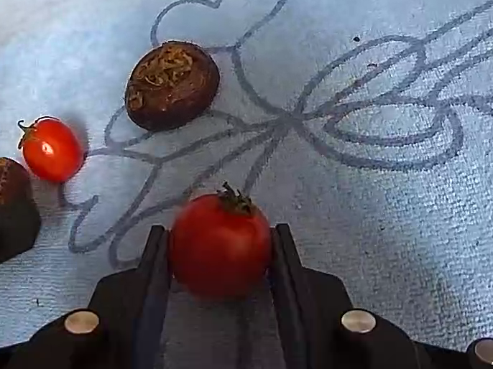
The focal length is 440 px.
Q1. If a scanner read this picture from top to bottom, which of the dark round fruit at (173,84) or the tomato at (221,236) would get scanned first?
A1. the dark round fruit

Q2. If you crop this photo from the top edge downward, is the tomato at (221,236) the last of the two to be cut away, compared with the dark round fruit at (173,84)?
A2. yes

